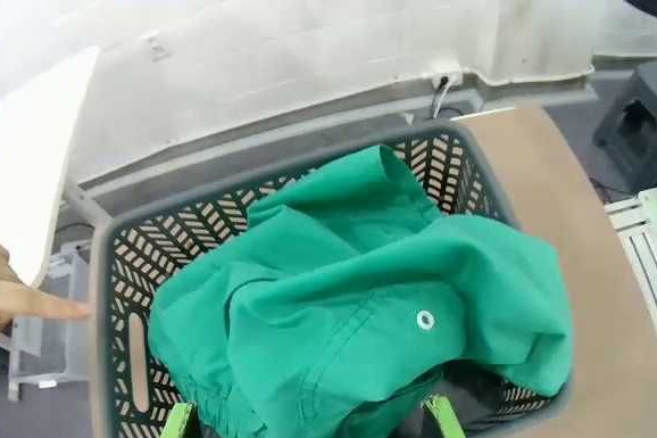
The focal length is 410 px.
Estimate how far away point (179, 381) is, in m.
0.281
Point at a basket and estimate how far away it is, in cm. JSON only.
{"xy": [114, 341], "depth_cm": 29.1}
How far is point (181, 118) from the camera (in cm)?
155.1
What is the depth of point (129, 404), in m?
0.285
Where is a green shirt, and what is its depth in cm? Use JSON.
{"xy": [364, 319], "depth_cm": 20.9}
